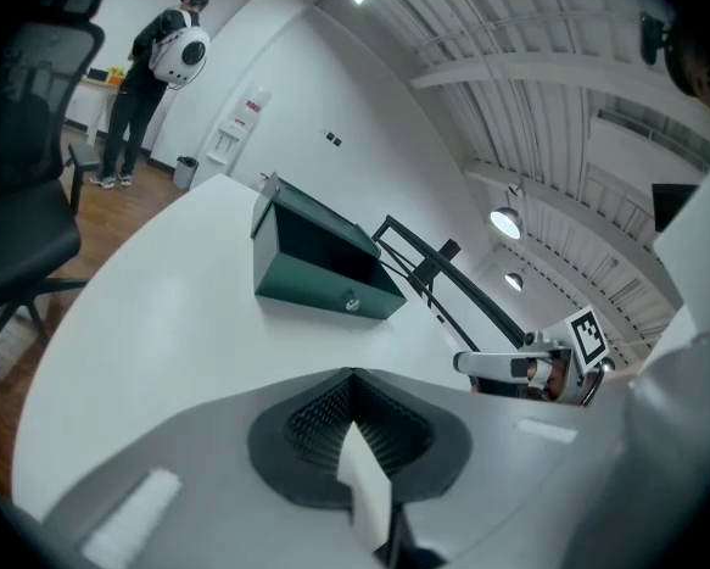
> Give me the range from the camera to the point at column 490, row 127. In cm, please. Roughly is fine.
Approximately 168 cm.
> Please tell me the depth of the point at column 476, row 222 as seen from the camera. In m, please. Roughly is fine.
Approximately 3.33 m.
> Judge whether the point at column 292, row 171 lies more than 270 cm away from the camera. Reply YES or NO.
NO.
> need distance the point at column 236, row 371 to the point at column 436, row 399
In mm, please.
Approximately 133 mm.
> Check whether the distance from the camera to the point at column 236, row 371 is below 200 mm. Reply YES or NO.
YES.
